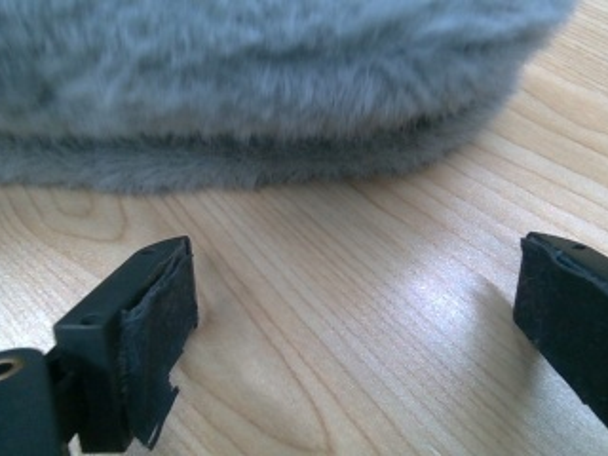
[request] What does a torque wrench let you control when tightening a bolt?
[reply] It lets you control how much turning force is applied to the bolt.
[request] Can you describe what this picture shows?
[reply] A soft, furry grey item lies on a pale wood-grain surface, with two dark gripper fingers reaching in from the left and right.
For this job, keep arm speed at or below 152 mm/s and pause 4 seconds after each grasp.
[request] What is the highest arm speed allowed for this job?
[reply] The arm may move at up to 152 mm/s.
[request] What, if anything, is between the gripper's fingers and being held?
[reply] The gripper isn't holding anything; its fingers are open.
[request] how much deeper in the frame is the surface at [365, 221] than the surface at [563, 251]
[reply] approx. 39 mm
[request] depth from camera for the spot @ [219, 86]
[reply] approx. 96 mm
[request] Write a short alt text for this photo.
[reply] Fluffy grey item beyond open black gripper fingers
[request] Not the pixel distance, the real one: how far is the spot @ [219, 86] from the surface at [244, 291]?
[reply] approx. 50 mm
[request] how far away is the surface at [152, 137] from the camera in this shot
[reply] approx. 114 mm
